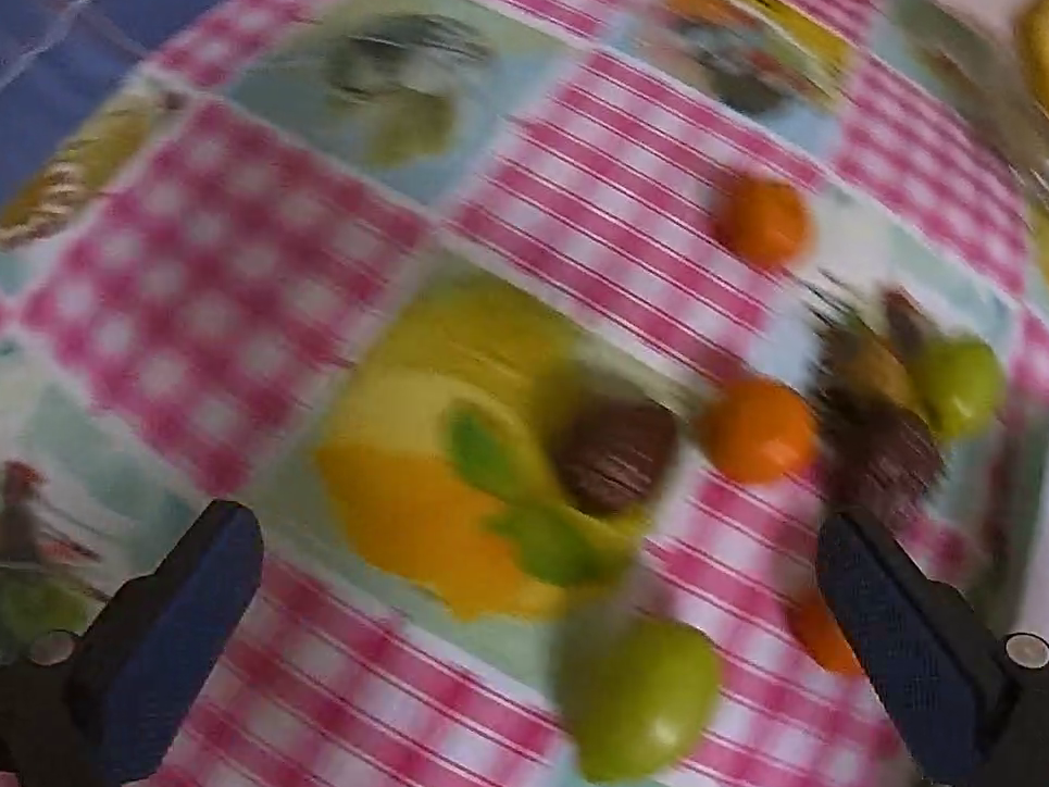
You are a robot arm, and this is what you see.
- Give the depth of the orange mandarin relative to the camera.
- About 195 mm
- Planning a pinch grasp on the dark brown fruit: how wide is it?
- About 33 mm
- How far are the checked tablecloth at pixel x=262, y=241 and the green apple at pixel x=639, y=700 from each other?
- About 193 mm
